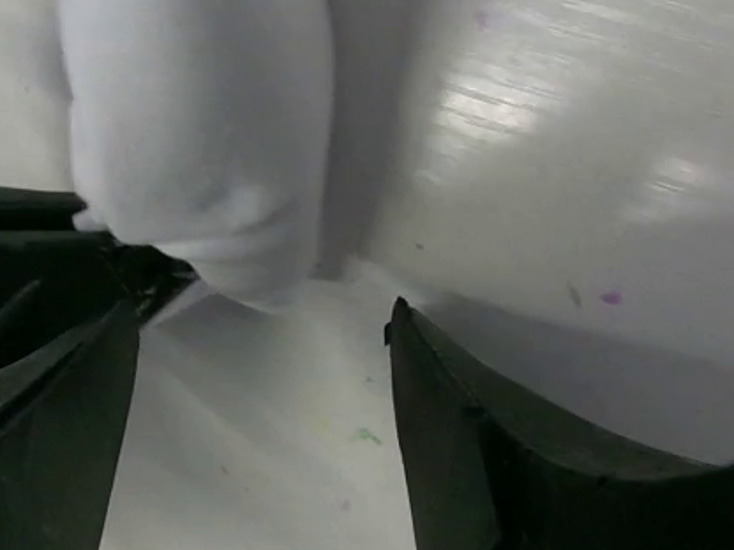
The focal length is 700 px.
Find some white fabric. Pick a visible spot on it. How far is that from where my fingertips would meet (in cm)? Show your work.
Where the fingertips would meet: at (261, 320), depth ~ 14.9 cm
White fabric: at (194, 36), depth ~ 11.0 cm
Ahead = object depth - fingertip depth = 11.0 - 14.9 = -3.9 cm
Right of the fingertips ~ -0.9 cm
Down from the fingertips ~ -5.0 cm
Straight-line distance = sqrt(ahead**2 + right**2 + down**2) = sqrt((-3.9)**2 + (-0.9)**2 + (-5.0)**2) = 6.4 cm
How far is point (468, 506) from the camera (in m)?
0.085
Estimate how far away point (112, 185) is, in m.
0.130
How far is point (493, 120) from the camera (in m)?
0.128
